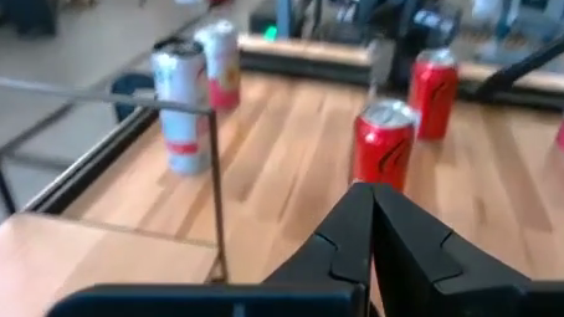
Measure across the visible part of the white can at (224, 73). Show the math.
Actual size ≈ 13.3 cm
Edges: (213, 24), (233, 108)
Size in pixels = √((233 - 213)² + (108 - 24)²) = 86 px
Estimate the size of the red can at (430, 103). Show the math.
Actual size ≈ 12.7 cm
Edges: (426, 138), (438, 49)
Size in pixels = √((438 - 426)² + (138 - 49)²) = 90 px
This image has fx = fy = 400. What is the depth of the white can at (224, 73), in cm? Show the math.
Distance from the camera = focal length · actual size / size in pixels = 400 · 13.3 / 86 = 61.9 cm
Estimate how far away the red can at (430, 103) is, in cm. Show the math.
Distance from the camera = focal length · actual size / size in pixels = 400 · 12.7 / 90 = 56.4 cm
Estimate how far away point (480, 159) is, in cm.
57.2
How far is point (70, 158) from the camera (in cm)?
186.6
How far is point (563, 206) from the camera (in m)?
0.50
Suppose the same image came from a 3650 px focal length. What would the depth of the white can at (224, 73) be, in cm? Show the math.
Distance from the camera = focal length · actual size / size in pixels = 3650 · 13.3 / 86 = 564.5 cm
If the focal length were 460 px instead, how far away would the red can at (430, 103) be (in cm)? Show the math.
Distance from the camera = focal length · actual size / size in pixels = 460 · 12.7 / 90 = 64.9 cm
